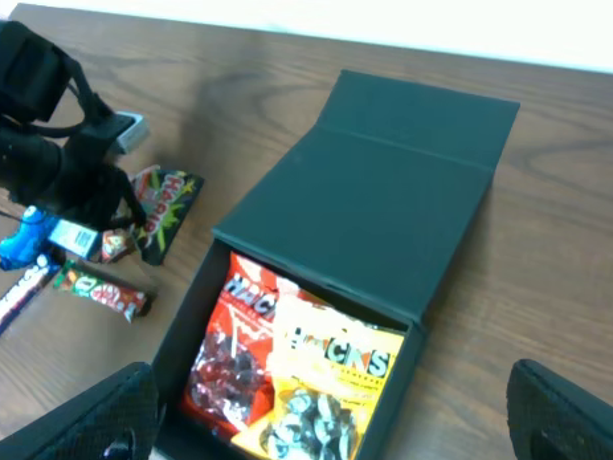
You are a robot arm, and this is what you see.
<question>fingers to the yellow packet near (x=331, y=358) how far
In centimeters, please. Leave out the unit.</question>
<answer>27.0</answer>
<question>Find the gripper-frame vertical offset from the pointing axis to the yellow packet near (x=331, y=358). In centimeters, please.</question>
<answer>down 16.9</answer>
